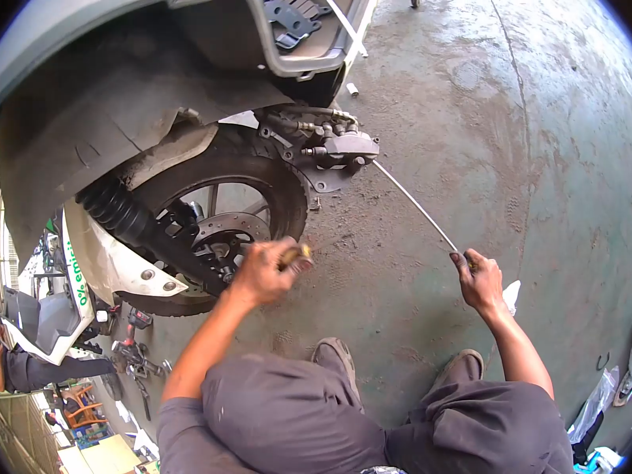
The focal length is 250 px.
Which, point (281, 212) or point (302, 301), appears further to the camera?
point (302, 301)

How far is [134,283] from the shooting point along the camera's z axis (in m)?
0.255

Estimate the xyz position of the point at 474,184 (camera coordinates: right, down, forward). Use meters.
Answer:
(0.353, -0.119, 0.454)

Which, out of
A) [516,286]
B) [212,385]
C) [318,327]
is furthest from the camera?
[318,327]

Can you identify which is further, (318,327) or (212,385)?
(318,327)

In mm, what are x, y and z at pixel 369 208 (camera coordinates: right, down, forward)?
(125, -67, 558)

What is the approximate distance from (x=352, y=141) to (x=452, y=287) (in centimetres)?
37.5

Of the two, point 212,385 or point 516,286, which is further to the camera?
point 516,286

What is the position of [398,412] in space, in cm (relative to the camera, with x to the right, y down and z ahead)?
(21.6, 45.5, 48.8)

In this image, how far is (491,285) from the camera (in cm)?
33.7

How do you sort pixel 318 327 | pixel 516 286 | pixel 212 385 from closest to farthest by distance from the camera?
pixel 212 385, pixel 516 286, pixel 318 327

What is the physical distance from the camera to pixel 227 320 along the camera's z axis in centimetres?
32.9

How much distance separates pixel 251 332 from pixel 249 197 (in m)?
0.406

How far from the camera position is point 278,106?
29.3 centimetres

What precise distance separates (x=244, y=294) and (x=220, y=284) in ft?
0.264

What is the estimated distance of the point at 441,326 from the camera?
473mm

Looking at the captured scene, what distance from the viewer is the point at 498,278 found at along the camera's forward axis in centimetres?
34.4

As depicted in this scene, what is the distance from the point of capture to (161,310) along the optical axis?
16.94 inches

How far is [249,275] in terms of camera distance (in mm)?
348

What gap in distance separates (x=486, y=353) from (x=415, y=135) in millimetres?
544

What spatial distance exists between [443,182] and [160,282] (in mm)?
576

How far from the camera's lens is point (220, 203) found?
2.477 ft

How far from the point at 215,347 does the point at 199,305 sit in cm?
21.0
